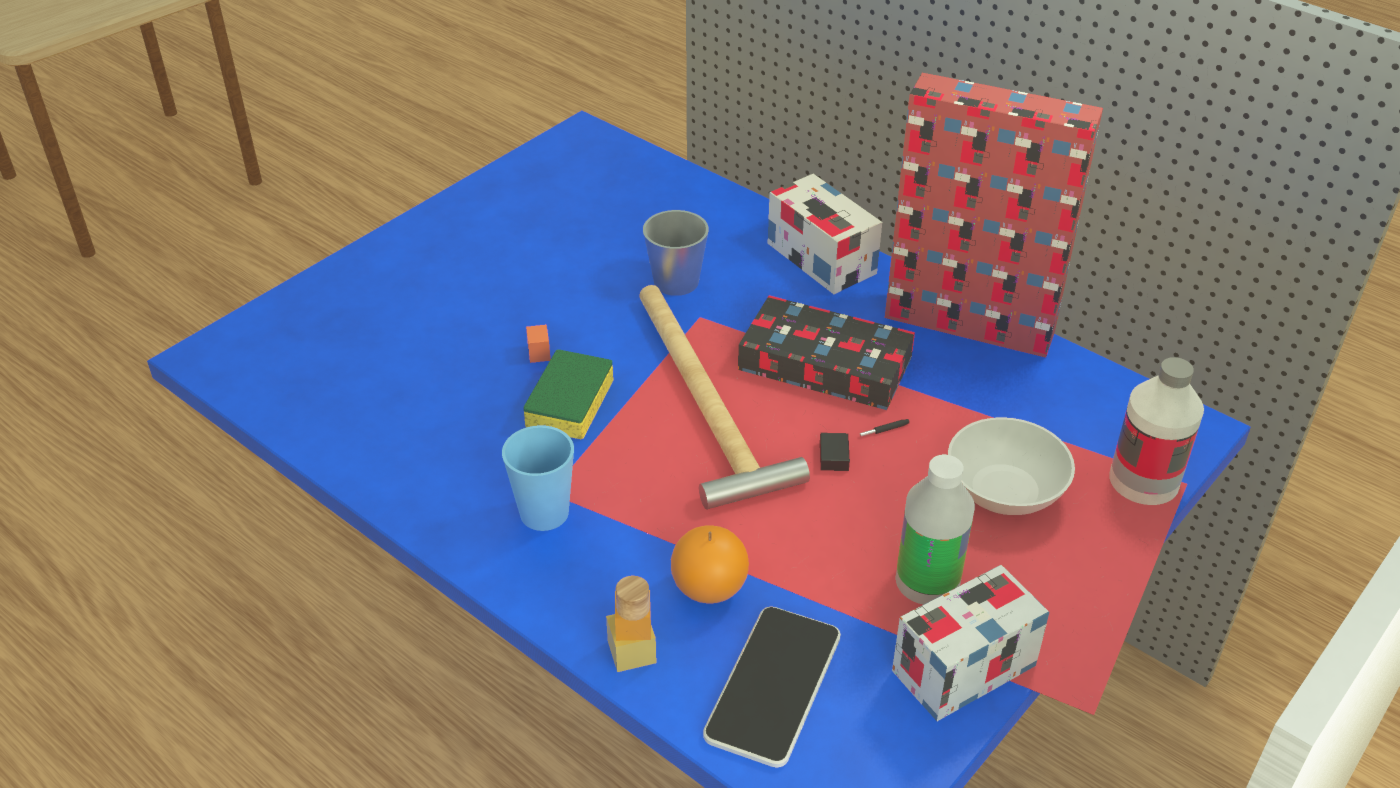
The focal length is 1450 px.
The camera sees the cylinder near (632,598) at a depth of 1.2 m.
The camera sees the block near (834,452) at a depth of 1.5 m.
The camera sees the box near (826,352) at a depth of 1.6 m.
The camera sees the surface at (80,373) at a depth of 2.7 m.
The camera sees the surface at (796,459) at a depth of 1.5 m.
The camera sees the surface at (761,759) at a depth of 1.2 m.
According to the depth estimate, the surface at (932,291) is 1.6 m from the camera.
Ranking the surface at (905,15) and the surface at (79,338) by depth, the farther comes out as the surface at (79,338).
